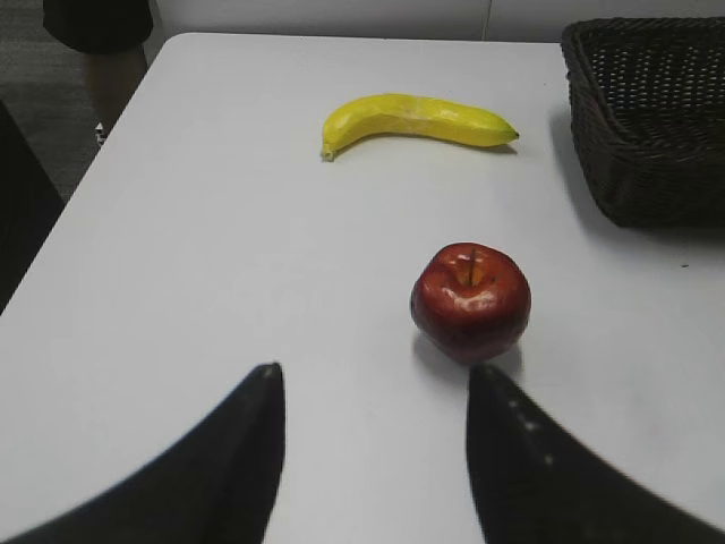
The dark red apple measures 70 mm across.
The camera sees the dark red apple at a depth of 322 mm.
